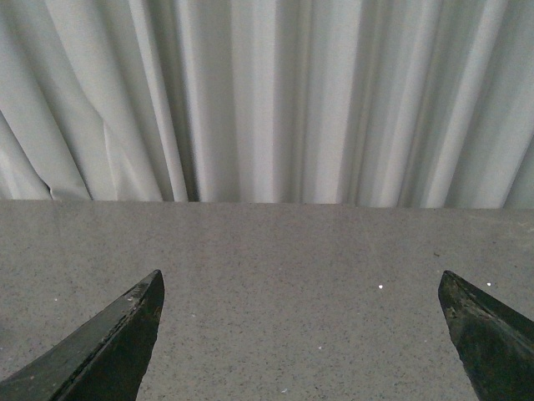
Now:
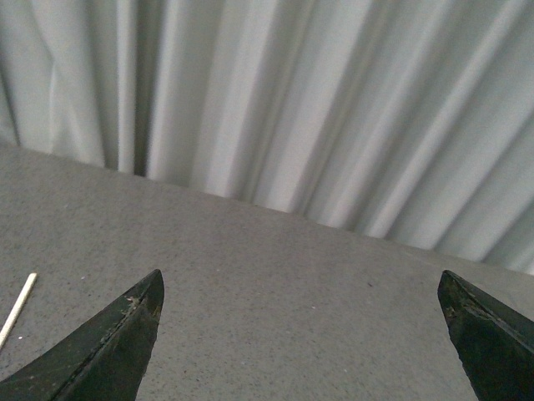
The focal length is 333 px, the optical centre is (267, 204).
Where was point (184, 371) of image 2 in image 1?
[266, 362]
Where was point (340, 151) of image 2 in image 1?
[374, 131]
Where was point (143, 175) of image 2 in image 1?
[197, 200]
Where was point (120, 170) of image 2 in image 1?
[176, 200]
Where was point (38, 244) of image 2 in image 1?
[122, 276]
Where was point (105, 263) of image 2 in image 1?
[179, 281]
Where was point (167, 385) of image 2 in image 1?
[253, 376]
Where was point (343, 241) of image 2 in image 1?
[399, 218]
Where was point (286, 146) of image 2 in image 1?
[320, 140]
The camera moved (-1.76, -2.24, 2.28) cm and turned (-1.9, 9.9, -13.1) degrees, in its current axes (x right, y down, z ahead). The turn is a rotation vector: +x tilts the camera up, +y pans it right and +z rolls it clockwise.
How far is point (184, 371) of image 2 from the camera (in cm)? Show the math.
Same point in image 1: (266, 362)
Lens distortion: small
With the camera's turn undone = (266, 362) rotated by (1.9, -9.9, 13.1) degrees = (174, 341)
Shift in y = 341 - 371 = -30 px
Pixels from centre = 341 - 204 = 137 px
Depth = (focal length * move down - pixels from centre * move ahead) / shift = (333 * (-2.24) - 137 * 2.28) / (-30) = (-745.92 - 312.36) / (-30) = -1058.28 / (-30) = 35.3 cm
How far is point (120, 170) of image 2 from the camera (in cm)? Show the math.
Same point in image 1: (176, 200)
Lens distortion: small
With the camera's turn undone = (176, 200) rotated by (1.9, -9.9, 13.1) degrees = (116, 160)
Shift in y = 160 - 170 = -10 px
Pixels from centre = 160 - 204 = -44 px
Depth = (focal length * move down - pixels from centre * move ahead) / shift = (333 * (-2.24) - (-44) * 2.28) / (-10) = (-745.92 - (-100.32)) / (-10) = -645.6 / (-10) = 64.6 cm
